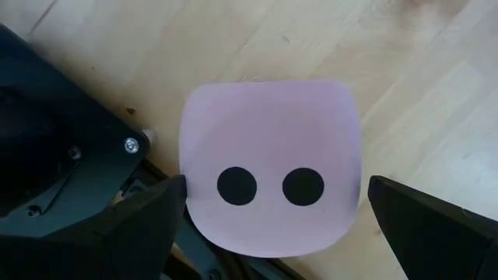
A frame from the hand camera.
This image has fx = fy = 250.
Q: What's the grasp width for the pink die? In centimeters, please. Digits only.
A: 8.0
